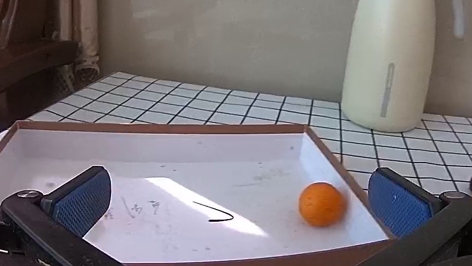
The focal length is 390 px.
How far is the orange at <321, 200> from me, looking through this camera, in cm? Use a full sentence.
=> From where the picture was taken, the orange at <321, 200> is about 32.3 cm away.
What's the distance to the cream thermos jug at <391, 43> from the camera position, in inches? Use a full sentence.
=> From where the picture was taken, the cream thermos jug at <391, 43> is about 20.5 in away.
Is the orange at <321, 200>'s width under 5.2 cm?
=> yes
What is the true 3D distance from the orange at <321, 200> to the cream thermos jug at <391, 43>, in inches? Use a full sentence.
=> The real-world distance between the orange at <321, 200> and the cream thermos jug at <391, 43> is approximately 11.3 in.
